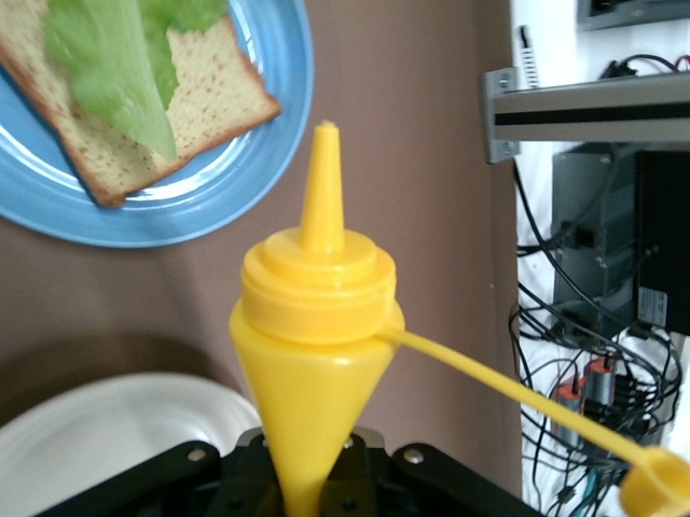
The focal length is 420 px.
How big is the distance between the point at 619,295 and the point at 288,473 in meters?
0.517

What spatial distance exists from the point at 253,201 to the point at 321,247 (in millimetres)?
171

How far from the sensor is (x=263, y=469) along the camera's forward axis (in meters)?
0.106

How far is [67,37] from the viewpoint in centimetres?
17.3

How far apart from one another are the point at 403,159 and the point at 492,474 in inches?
17.34

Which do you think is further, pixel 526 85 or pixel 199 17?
pixel 526 85

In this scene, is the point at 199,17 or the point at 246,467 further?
the point at 199,17

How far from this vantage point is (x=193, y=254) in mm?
266

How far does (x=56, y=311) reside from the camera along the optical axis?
23.1cm

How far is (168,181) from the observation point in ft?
0.783

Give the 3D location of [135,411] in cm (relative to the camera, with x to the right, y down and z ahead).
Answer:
(-13.4, 9.6, 26.1)

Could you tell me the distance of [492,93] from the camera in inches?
14.29

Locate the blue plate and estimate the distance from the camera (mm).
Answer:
[252, 162], 261 mm

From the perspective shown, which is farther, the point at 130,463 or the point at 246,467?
the point at 130,463

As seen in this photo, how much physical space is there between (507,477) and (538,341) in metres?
0.203

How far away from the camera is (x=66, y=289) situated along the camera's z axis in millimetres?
232

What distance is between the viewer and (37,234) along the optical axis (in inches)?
8.63

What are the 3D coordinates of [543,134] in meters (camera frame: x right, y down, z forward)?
(0.157, -0.102, 0.333)
